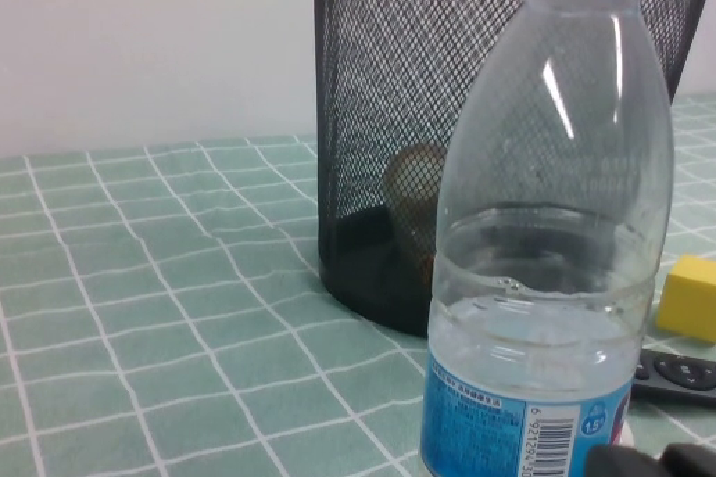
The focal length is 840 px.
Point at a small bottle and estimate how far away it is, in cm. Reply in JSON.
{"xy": [557, 186], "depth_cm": 20.8}
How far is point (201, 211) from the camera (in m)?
0.604
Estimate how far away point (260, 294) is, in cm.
49.7
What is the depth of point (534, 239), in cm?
21.3
